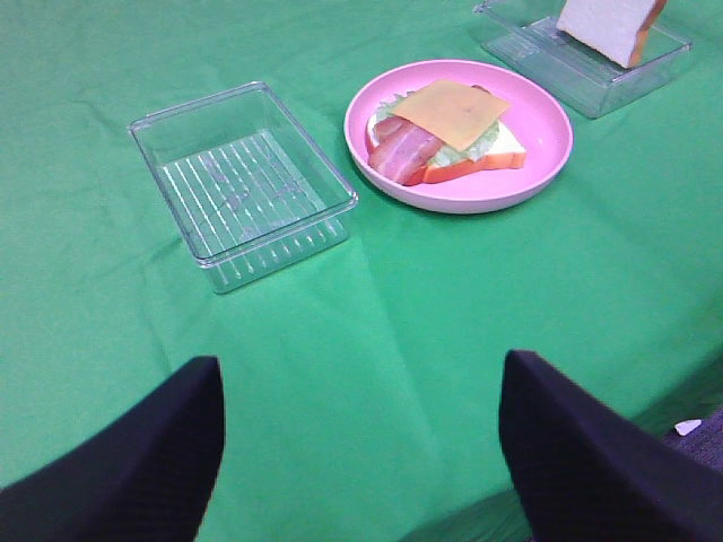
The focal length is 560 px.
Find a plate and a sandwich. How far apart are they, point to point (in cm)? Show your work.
Plate: pixel (538, 121), depth ≈ 55.0 cm
Sandwich: pixel (441, 132), depth ≈ 50.8 cm
Offset across the image ≈ 10.3 cm
Depth offset = 55.0 - 50.8 = 4.2 cm
Straight-line distance = √(offset across the image² + depth offset²) = √(10.3² + 4.2²) = 11.1 cm
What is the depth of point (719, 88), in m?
0.607
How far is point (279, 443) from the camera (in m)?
0.361
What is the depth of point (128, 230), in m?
0.480
